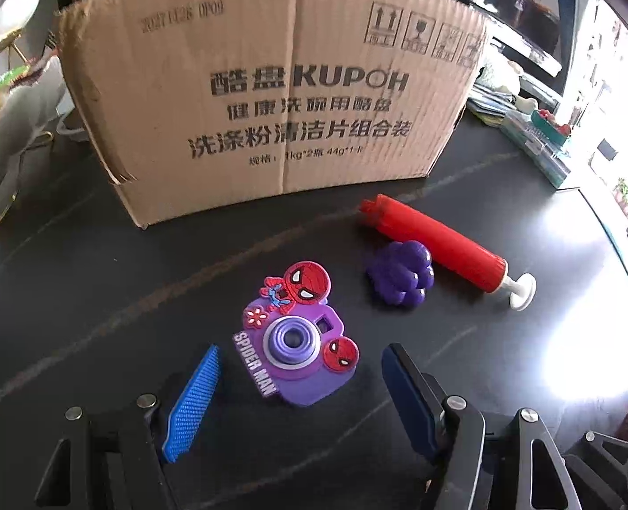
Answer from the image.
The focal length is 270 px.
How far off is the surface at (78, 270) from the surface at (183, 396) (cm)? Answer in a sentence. Between the surface at (183, 396) and the surface at (78, 270), the distance is 14.3cm.
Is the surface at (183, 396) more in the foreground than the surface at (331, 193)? Yes
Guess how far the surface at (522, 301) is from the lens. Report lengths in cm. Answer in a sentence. Looking through the camera, the surface at (522, 301) is about 14.4cm away.
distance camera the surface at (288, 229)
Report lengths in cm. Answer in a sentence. The surface at (288, 229) lies at roughly 17.1cm from the camera.
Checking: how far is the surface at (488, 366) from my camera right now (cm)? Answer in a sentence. As far as I can tell, the surface at (488, 366) is 13.3cm from the camera.
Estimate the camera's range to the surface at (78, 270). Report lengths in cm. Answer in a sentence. The estimated depth of the surface at (78, 270) from the camera is 13.7cm.
